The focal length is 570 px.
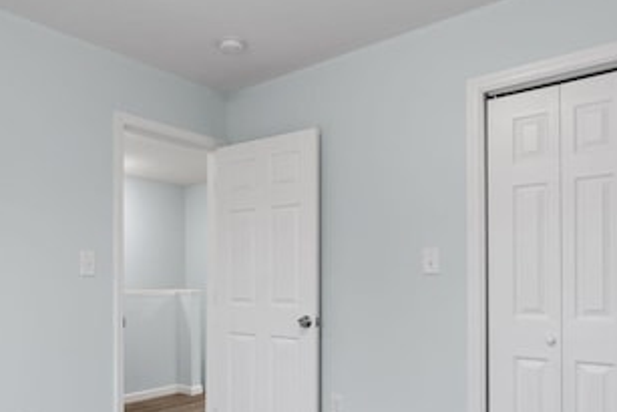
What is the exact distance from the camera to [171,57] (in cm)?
317

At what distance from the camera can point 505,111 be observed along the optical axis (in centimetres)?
276

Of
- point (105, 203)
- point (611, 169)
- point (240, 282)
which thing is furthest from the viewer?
point (240, 282)

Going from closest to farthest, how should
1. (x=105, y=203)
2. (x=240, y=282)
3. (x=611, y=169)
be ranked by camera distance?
(x=611, y=169) < (x=105, y=203) < (x=240, y=282)

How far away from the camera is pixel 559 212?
257 cm

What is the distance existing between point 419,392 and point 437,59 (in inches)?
64.2

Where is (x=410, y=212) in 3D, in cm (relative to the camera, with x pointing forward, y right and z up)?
(295, 49, -5)

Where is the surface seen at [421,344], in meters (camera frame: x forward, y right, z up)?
(2.84, 0.54, -0.70)

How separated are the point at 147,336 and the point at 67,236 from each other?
2739mm

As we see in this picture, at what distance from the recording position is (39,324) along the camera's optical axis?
8.31 feet

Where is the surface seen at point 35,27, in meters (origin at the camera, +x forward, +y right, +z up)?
(2.69, -1.31, 0.84)

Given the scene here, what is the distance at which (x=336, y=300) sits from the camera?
315 cm

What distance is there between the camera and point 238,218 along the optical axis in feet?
11.5

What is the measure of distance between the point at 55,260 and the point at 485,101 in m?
2.17

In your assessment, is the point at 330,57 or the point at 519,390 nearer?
the point at 519,390

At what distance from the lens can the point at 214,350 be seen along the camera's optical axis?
3.51 meters

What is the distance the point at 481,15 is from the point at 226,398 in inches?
98.9

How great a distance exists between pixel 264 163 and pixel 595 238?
176cm

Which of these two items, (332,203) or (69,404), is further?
(332,203)

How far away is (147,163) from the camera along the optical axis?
5.48 metres

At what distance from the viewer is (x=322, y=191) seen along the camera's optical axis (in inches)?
129

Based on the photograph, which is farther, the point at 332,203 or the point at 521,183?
the point at 332,203

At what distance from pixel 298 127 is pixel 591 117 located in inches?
59.2
